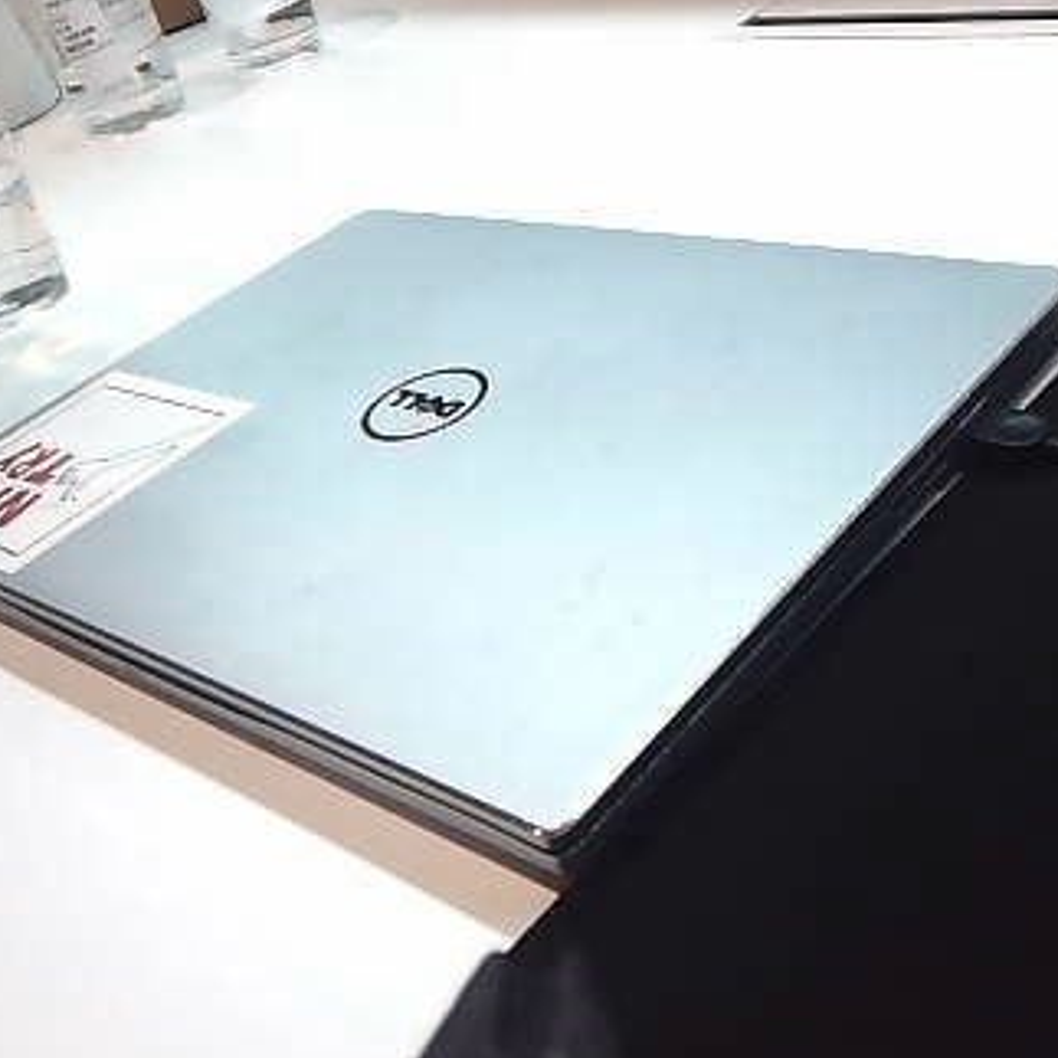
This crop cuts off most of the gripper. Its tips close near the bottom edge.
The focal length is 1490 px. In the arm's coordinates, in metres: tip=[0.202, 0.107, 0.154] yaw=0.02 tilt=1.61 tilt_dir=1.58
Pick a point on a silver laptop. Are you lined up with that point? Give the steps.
Silver laptop: pixel (496, 476)
Where the gripper would land if lowered vertically: below the picture
Error right in the picture ≈ -0.073 m
Error up in the picture ≈ 0.280 m
Picture right, in the arm's axes = (cos(yaw), sin(yaw)) = (cos(0.02), sin(0.02)) = (1.000, 0.020)
Picture up, in the arm's axes = (-sin(yaw), cos(yaw)) = (-0.020, 1.000)
Move = error right · picture right + error up · picture up = -0.073 · (1.000, 0.020) + 0.280 · (-0.020, 1.000) = (-0.079, 0.279) m
Target = tip + move = (0.202, 0.107) + (-0.079, 0.279) = (0.123, 0.386) m
Distance to move = √((-0.079)² + 0.279²) = 0.290 m
Lined up (within 0.02 m)? 0.290 ≥ 0.02, so no
